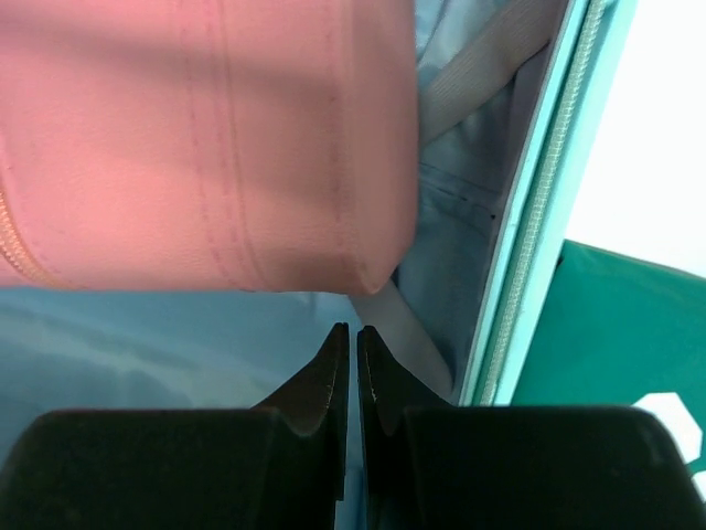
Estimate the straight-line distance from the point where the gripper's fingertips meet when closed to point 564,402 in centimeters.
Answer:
10.8

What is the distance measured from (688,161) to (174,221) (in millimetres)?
242

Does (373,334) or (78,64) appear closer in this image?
(78,64)

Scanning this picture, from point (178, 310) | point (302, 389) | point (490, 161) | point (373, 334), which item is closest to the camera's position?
point (302, 389)

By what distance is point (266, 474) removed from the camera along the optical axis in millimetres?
31

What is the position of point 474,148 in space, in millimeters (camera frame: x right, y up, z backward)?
(51, 55, -194)

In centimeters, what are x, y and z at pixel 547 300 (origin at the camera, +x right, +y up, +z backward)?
(8.2, -1.3, -18.9)

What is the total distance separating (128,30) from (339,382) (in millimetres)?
87

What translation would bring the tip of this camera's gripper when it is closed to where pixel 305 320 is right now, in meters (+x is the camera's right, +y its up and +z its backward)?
(-0.028, -0.006, -0.090)

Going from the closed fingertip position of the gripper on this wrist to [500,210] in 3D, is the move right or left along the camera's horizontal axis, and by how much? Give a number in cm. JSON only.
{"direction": "right", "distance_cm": 4.6}

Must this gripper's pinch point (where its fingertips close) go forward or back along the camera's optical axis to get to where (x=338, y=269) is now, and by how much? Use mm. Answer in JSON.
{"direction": "back", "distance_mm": 43}

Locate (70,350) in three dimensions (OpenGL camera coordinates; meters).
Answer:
(-0.197, -0.054, -0.291)

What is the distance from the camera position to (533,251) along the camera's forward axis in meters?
0.125

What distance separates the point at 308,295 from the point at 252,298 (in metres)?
0.031

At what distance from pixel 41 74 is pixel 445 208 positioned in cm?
15.3

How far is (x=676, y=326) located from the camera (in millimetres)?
183

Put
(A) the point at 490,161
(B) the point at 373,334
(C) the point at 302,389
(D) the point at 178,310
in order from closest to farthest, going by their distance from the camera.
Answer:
(C) the point at 302,389, (B) the point at 373,334, (A) the point at 490,161, (D) the point at 178,310

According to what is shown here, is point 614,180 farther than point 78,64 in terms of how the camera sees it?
Yes

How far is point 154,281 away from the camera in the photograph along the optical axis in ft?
0.385

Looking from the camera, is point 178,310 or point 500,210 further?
point 178,310

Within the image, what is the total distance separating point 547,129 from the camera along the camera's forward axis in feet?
0.385

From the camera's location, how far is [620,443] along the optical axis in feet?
0.106

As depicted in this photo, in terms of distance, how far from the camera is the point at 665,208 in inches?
8.74

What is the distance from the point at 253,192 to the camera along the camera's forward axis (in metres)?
0.097

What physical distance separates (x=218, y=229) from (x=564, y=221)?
9.9 centimetres

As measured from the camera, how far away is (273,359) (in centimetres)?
25.3

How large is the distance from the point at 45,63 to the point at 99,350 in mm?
240
